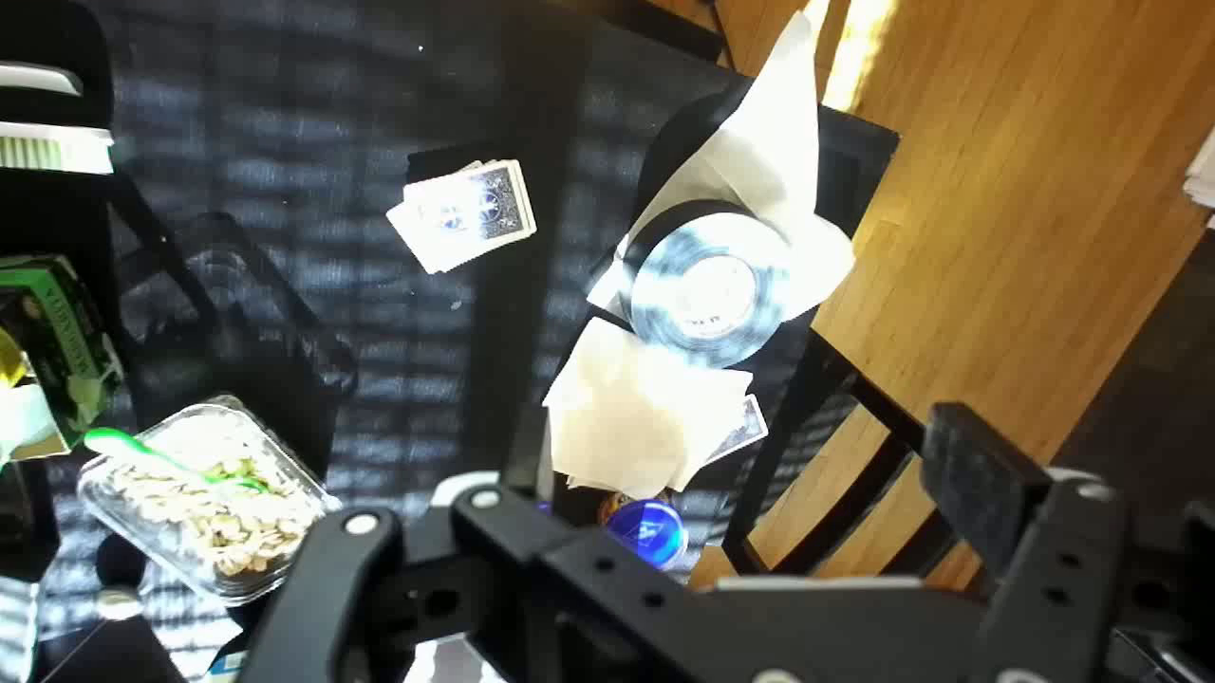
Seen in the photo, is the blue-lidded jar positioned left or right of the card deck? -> right
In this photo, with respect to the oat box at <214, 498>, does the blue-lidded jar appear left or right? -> right
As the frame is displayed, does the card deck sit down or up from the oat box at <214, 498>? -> up
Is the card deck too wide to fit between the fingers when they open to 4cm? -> yes
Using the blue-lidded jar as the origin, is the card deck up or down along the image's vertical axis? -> up
